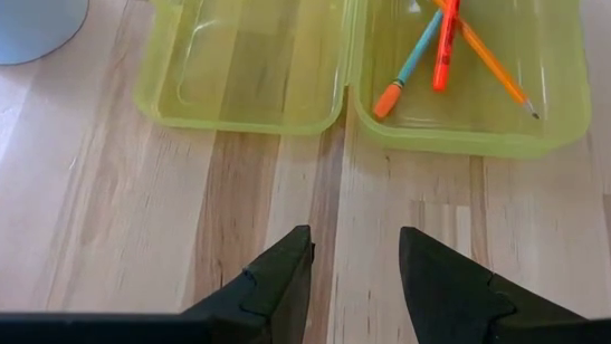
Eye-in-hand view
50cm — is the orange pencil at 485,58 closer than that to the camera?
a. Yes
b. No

a.

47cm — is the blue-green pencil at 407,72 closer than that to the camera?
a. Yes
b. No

a.

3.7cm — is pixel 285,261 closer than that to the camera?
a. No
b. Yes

a.

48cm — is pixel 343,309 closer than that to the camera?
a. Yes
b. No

a.

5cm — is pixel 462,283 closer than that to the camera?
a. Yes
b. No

b.

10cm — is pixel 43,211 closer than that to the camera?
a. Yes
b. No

b.

